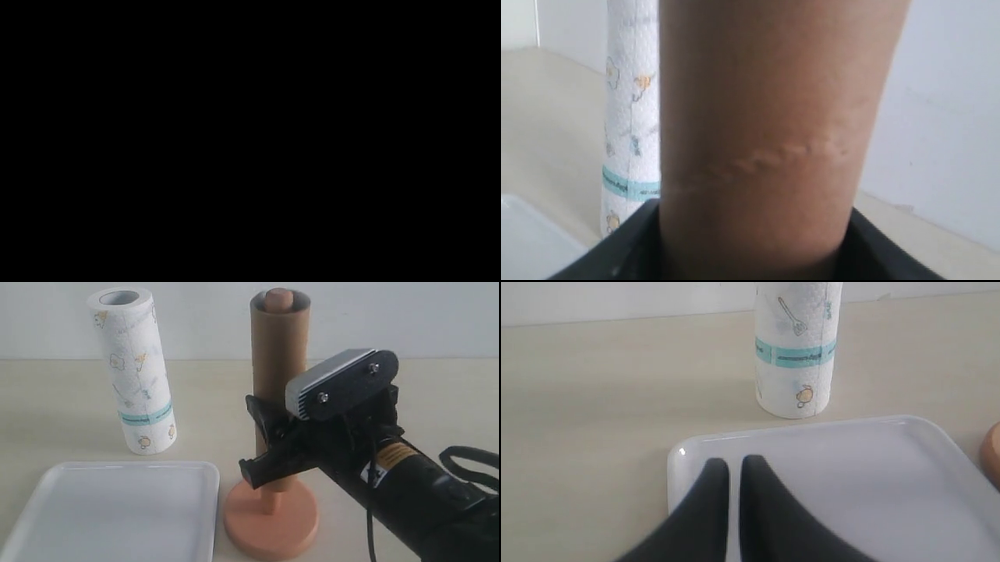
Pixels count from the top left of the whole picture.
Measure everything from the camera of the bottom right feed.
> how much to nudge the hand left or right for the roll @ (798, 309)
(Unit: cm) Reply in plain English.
The arm's lateral step to align the jaws with the roll @ (798, 309) is 5.5 centimeters right.
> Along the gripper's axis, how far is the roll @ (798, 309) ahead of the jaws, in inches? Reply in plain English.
Projected onto the approach axis, the distance from the fingertips to the roll @ (798, 309) comes to 11.0 inches.
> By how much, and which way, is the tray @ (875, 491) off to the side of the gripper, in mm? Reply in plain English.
Laterally, the tray @ (875, 491) lies away from the gripper tips by 115 millimeters right.
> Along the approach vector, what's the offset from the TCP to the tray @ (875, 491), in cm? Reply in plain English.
The axial distance from the jaws to the tray @ (875, 491) is 20.4 centimeters.
